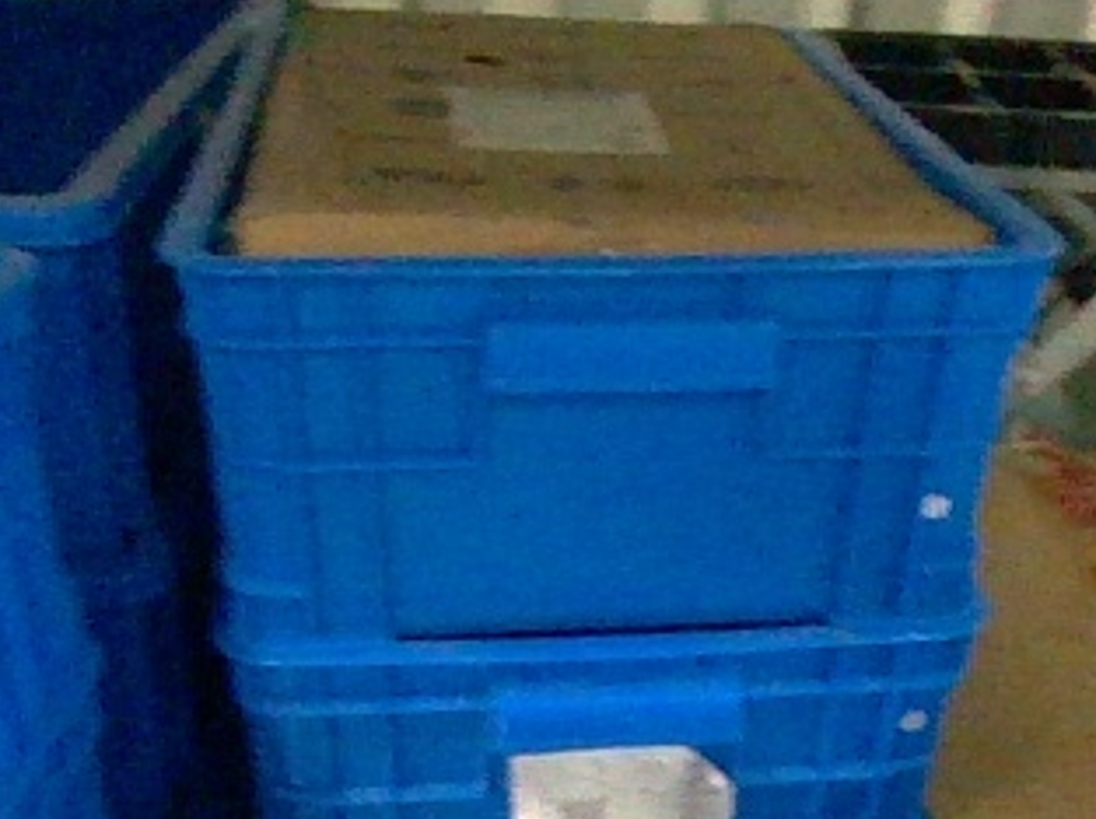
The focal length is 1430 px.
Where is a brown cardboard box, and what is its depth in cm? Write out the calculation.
Position in the image: (421, 138)
Endpoints: (260, 136), (872, 131)
Apparent size = sqrt((872 - 260)^2 + (136 - 131)^2) = 612 px
Actual size ≈ 28.3 cm
Depth = focal length * actual size / apparent size = 1430 * 28.3 / 612 = 66.1 cm
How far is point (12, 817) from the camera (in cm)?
48.3
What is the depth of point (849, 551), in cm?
57.4
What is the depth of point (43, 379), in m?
0.523
